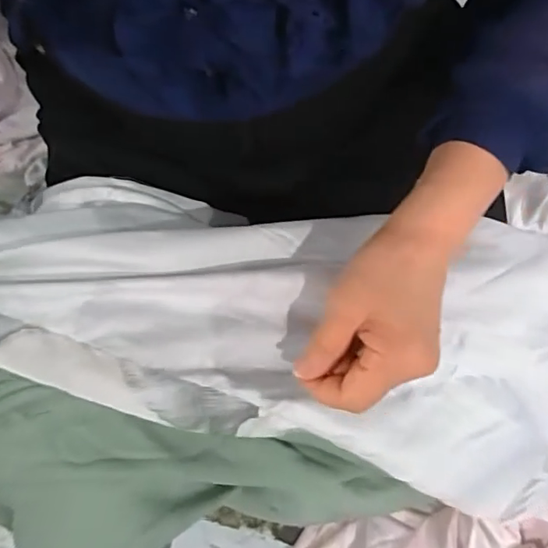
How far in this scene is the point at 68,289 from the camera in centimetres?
32.7

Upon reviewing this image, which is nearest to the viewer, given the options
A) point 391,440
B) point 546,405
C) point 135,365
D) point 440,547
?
point 135,365

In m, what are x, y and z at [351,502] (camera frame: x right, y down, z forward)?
(0.068, 0.195, 0.470)

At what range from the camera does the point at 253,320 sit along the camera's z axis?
13.62 inches

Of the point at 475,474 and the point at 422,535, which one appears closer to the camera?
the point at 475,474

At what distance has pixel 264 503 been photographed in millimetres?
432

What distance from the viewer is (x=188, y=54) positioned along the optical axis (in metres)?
0.28

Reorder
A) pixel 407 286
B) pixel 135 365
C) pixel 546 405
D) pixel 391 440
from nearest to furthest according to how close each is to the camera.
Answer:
pixel 407 286 < pixel 135 365 < pixel 391 440 < pixel 546 405

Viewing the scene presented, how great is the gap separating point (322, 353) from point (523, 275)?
0.20 metres

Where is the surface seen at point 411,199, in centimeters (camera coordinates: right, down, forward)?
(8.4, -4.6, 31.0)

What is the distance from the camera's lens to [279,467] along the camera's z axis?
14.75 inches

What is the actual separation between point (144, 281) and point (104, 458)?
10.2cm

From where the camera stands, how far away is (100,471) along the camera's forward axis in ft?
1.01

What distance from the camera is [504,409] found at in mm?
417

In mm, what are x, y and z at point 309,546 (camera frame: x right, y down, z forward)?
(49, 366, 746)

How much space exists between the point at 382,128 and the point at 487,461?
0.28 meters

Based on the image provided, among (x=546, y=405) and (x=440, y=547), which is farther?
(x=440, y=547)

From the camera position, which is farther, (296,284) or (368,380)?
(296,284)

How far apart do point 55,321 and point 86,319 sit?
1.9 centimetres

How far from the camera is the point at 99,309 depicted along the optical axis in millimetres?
326

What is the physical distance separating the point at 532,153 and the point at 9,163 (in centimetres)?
81.1

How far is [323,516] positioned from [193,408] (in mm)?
207

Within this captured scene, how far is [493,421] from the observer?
0.41 metres
